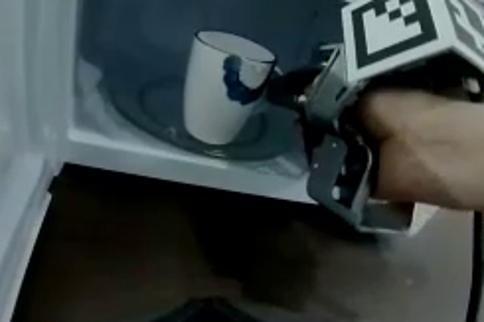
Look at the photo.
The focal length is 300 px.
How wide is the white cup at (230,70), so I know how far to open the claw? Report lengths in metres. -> 0.071
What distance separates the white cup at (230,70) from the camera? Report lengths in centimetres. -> 24.8
